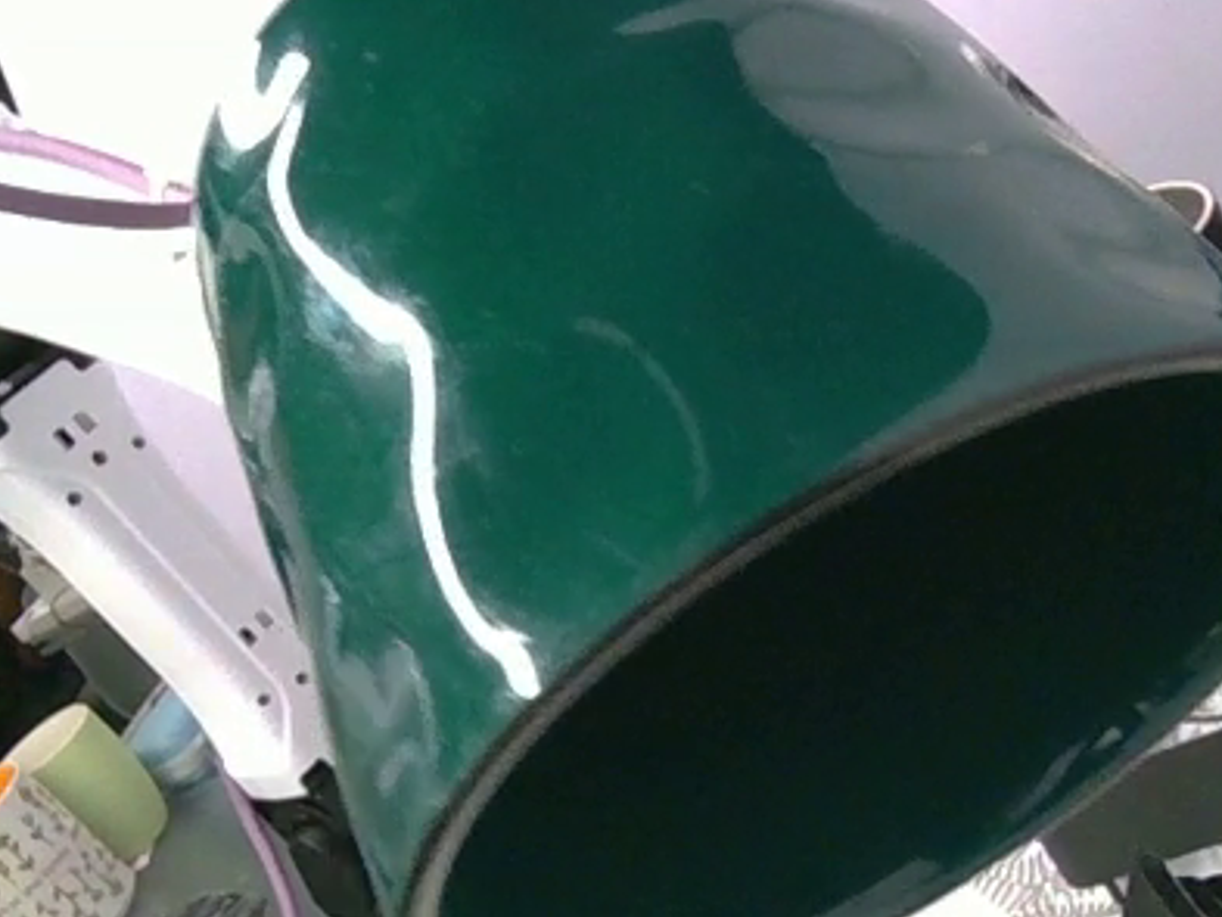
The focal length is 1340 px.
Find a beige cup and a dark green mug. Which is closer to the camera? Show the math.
Beige cup: at (13, 878), depth ≈ 84.9 cm
Dark green mug: at (800, 452), depth ≈ 7.9 cm
Compare the depths: 7.9 < 84.9
Closer to the camera: dark green mug
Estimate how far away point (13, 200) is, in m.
0.389
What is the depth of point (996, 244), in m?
0.088
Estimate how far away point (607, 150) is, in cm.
9.6
